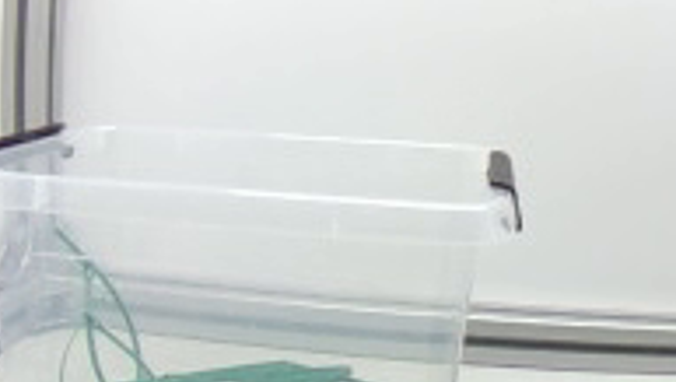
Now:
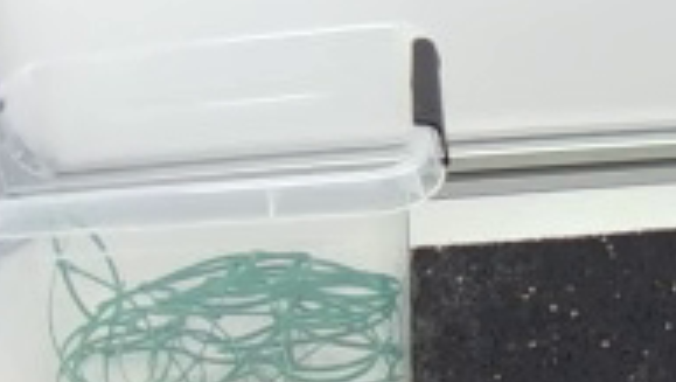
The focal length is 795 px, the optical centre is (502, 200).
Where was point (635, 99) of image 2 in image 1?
out of view
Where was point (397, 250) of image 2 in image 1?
[456, 307]
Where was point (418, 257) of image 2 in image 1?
out of view
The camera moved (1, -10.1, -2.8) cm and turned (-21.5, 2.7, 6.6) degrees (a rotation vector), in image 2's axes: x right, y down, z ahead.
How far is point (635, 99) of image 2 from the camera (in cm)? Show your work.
Match in image 1: out of view, so can't triangulate
Depth ≈ 66.0 cm
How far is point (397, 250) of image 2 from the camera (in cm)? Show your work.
Match in image 1: (456, 307)
Lens distortion: small
Without the rotation = (456, 307) rotated by (21.5, -2.7, -6.6) degrees = (412, 12)
Parallax in y = 12 − 250 = -238 px
Pixels from centre = 12 − 200 = -188 px
Depth = (focal length × move down − pixels from centre × move ahead) ÷ parallax = (795 × (-10.1) − (-188) × (-2.8)) ÷ (-238) = (-8029.5 − 526.4) ÷ (-238) = -8555.9 ÷ (-238) = 35.9 cm
